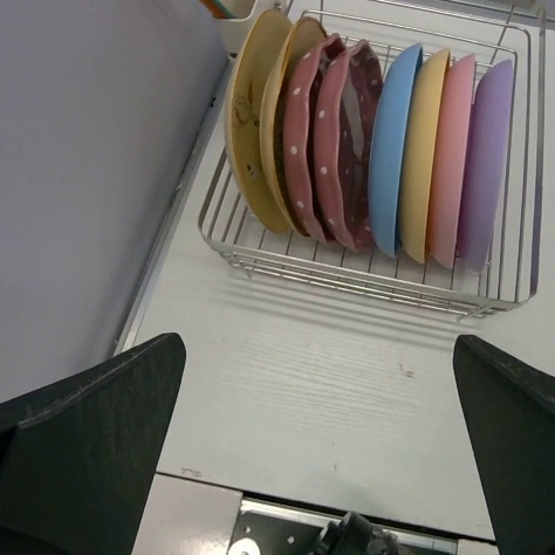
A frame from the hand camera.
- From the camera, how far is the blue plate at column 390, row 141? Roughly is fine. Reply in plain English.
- 351 mm from the camera.
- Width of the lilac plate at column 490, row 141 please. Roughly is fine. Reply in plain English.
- That'd be about 29 mm.
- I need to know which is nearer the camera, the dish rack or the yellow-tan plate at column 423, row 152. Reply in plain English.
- Closer: the yellow-tan plate
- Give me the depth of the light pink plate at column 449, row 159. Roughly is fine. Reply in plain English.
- Roughly 347 mm from the viewpoint.
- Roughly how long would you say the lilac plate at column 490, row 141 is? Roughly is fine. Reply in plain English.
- I'd guess 171 mm.
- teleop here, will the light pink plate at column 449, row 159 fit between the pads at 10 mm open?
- No.
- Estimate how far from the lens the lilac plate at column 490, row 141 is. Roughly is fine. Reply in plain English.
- About 344 mm from the camera.
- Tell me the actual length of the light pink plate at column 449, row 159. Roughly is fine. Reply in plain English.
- Roughly 168 mm at its longest.
